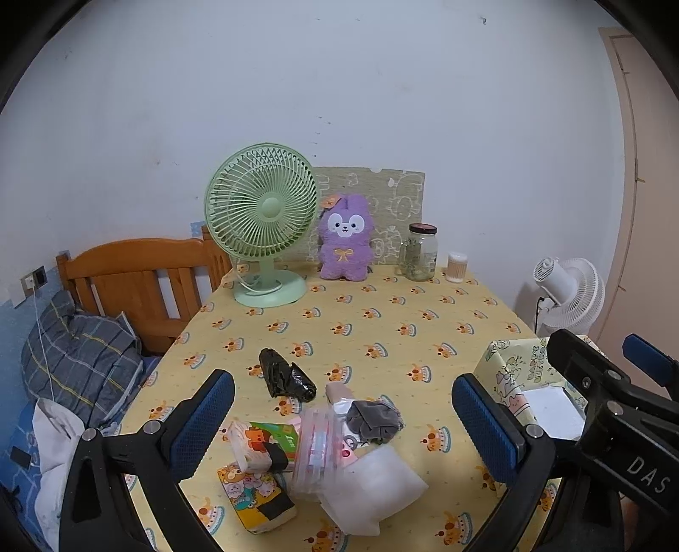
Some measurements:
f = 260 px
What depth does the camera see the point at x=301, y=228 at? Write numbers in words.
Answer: Forty-nine centimetres
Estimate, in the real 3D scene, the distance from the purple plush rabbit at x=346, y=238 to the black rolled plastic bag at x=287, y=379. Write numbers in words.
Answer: Forty-one centimetres
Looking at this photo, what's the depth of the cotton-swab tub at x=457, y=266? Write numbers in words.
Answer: Sixty-five centimetres
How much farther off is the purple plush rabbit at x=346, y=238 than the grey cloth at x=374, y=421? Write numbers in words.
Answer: Thirty-nine centimetres
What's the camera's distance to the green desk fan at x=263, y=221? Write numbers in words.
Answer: Forty-two centimetres
